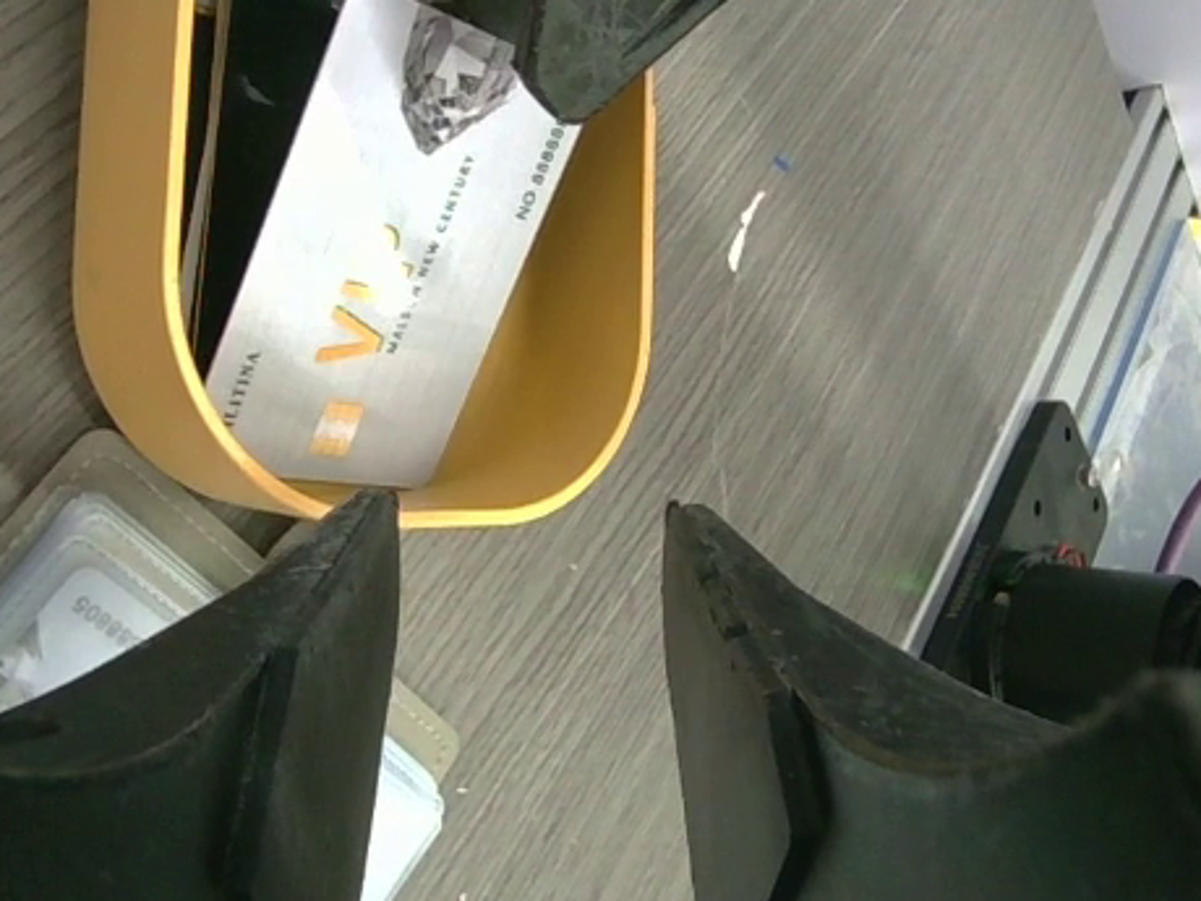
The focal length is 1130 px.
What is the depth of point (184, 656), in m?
0.089
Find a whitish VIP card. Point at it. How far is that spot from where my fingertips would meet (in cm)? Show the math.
Where the fingertips would meet: at (526, 519), depth ≈ 14.9 cm
Whitish VIP card: at (426, 160), depth ≈ 19.5 cm
Forward = object depth - fingertip depth = 19.5 - 14.9 = 4.6 cm
Right of the fingertips ≈ -1.8 cm
Down from the fingertips ≈ -5.6 cm
Straight-line distance = sqrt(forward^2 + right^2 + down^2) = sqrt(4.6^2 + (-1.8)^2 + (-5.6)^2) = 7.5 cm
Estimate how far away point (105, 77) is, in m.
0.171
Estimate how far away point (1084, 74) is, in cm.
49.4
